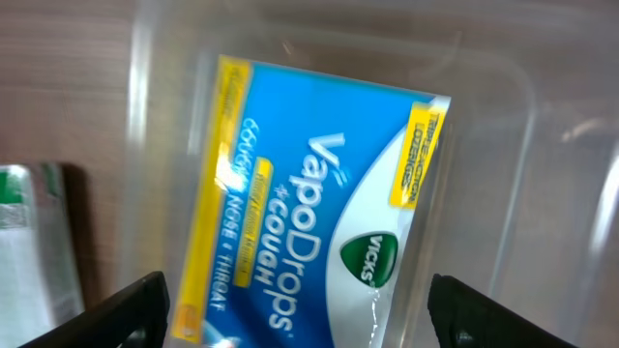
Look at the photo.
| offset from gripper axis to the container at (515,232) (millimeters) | right by 121 and down by 36 |
